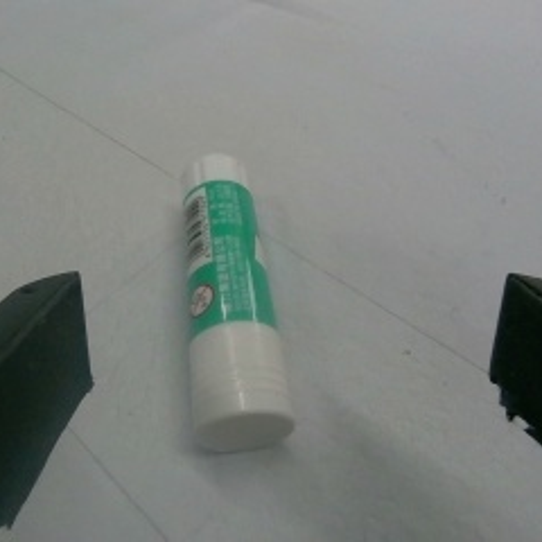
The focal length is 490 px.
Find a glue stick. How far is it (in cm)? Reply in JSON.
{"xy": [238, 373], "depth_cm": 12.2}
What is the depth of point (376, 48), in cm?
26.1
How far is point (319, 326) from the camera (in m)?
0.16
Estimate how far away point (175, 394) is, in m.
0.15
